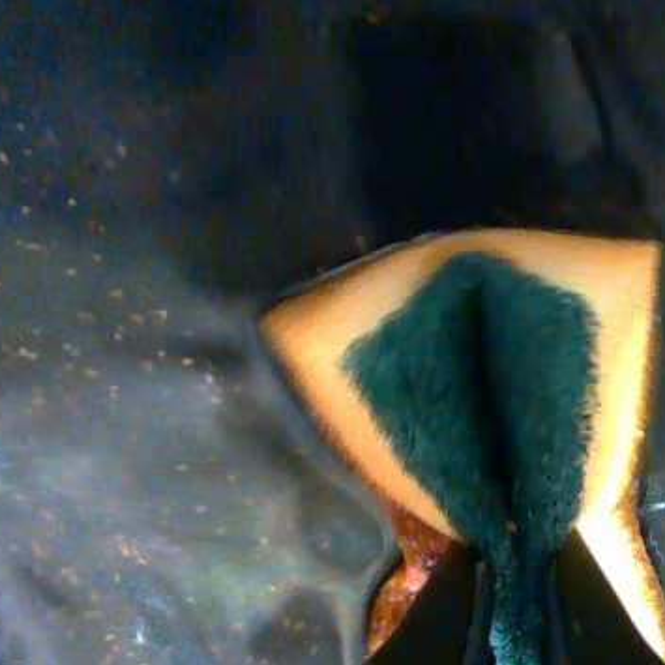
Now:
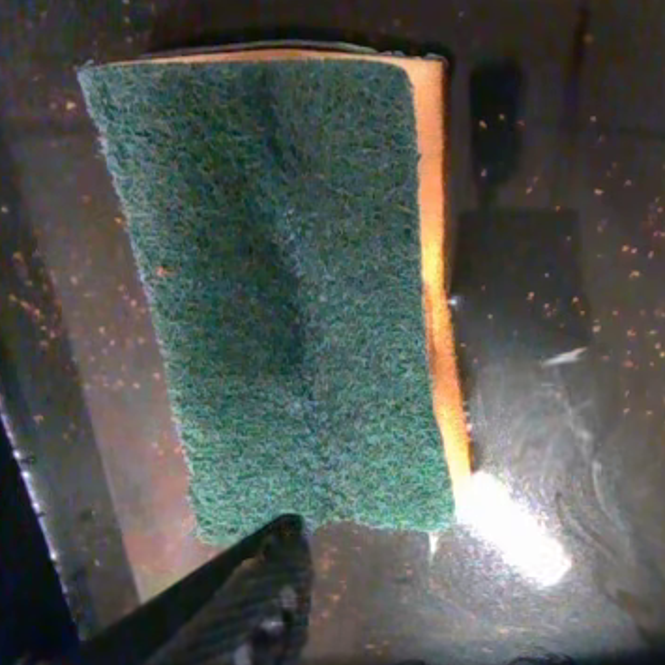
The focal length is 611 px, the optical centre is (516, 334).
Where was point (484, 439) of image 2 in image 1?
hidden
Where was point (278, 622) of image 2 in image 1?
on the gripper
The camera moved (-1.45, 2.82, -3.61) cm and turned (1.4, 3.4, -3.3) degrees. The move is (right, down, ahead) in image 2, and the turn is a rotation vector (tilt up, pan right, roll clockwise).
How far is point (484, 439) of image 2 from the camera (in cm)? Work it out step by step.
In image 1: hidden, so can't triangulate
Depth by eye ~ 15.0 cm
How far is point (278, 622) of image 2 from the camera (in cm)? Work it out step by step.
In image 1: it moves with the camera, so can't triangulate
Depth by eye ~ 8.6 cm
